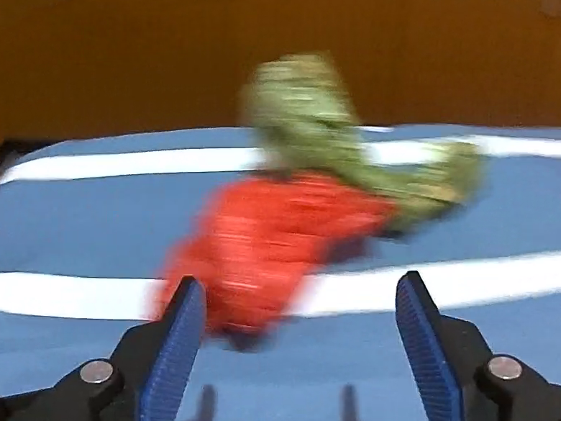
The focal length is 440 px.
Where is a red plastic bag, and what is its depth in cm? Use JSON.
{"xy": [265, 232], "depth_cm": 20.3}
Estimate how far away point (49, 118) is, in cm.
111.2
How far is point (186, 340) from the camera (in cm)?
10.0
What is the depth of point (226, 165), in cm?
33.0
